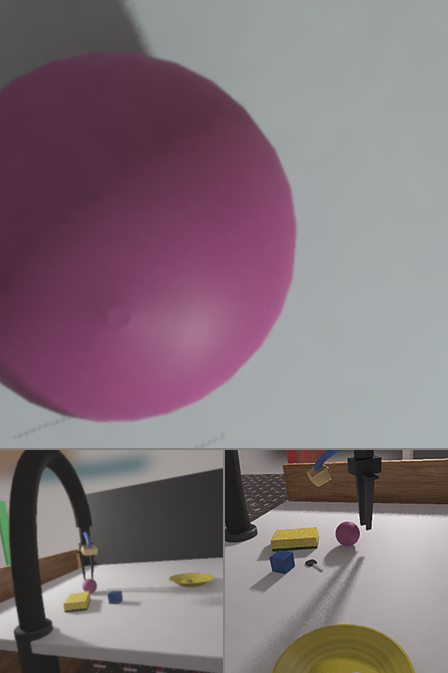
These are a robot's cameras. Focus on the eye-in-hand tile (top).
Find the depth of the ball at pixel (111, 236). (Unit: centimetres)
The depth is 10.7 cm.

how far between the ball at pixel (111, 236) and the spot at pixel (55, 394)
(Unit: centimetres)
Around 2.6 cm.

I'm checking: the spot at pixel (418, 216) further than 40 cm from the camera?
No

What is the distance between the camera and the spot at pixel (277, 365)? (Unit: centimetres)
About 18.0 cm from the camera.

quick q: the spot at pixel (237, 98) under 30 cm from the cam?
Yes

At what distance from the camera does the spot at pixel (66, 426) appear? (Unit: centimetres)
Roughly 17.8 cm.

